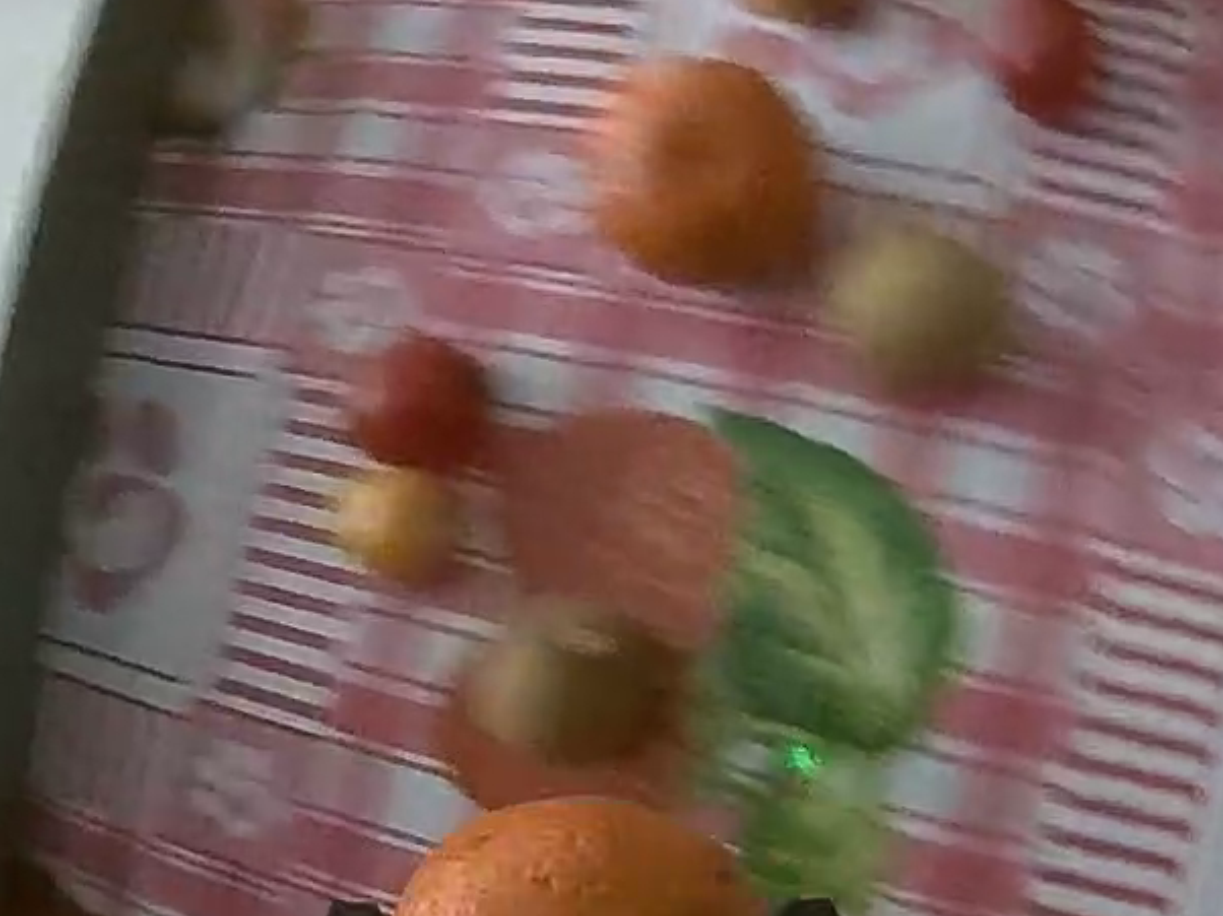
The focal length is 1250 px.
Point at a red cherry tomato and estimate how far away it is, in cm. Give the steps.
Position in the image: (419, 409)
Edge pixels: (354, 392), (487, 412)
Size in the image = √((487 - 354)² + (412 - 392)²) = 134 px
True size ≈ 2.4 cm
Depth = focal length × true size / size in the image = 1250 × 2.4 / 134 = 22.4 cm
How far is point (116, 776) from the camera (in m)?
0.245
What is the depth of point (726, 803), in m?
0.213
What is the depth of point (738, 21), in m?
0.224
